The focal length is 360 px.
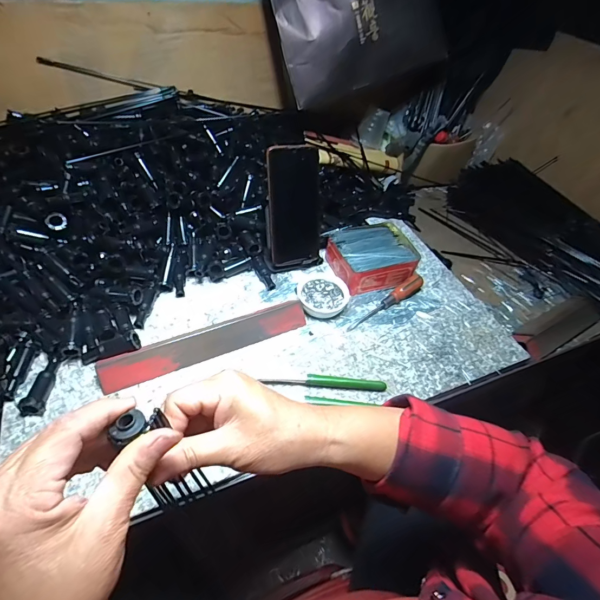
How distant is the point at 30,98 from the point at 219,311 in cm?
45.7

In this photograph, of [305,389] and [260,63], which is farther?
[260,63]

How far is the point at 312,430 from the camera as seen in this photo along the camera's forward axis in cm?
25.4

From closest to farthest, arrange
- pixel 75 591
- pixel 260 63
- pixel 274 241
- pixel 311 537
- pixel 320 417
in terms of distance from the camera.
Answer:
pixel 75 591 → pixel 320 417 → pixel 274 241 → pixel 260 63 → pixel 311 537

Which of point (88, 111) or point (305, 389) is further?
point (88, 111)

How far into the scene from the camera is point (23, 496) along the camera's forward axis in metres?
0.152

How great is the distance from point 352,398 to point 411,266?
0.236m

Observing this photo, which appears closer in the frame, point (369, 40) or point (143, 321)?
point (143, 321)

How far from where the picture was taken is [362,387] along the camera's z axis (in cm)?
45.1

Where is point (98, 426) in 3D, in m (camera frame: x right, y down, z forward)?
(-0.105, 0.066, 0.188)

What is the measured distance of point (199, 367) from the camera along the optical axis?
452 millimetres

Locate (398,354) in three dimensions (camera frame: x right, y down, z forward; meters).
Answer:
(0.133, 0.074, 0.495)

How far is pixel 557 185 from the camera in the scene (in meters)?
0.815

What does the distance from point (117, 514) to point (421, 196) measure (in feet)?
2.701

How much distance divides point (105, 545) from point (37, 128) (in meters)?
0.619

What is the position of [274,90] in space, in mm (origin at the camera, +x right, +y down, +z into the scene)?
(-50, -407, 709)

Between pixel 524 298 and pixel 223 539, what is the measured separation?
37.43 inches

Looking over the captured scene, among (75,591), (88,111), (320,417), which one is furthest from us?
(88,111)

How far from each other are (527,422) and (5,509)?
4.305 ft

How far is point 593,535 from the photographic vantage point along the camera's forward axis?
237 millimetres

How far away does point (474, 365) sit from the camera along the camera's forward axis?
1.625ft

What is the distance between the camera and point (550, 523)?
258 millimetres

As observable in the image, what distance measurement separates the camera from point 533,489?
28.0 cm
